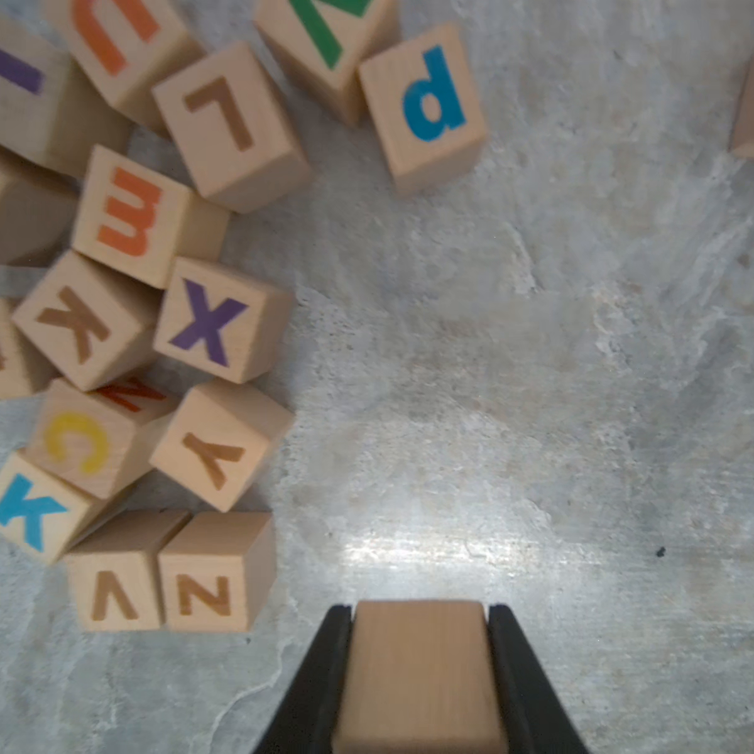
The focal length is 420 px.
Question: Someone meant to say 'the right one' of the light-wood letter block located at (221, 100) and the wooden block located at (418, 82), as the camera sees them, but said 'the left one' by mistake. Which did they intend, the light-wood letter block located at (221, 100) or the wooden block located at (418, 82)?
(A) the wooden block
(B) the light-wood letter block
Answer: A

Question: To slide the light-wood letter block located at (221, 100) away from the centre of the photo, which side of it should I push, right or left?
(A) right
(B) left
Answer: A

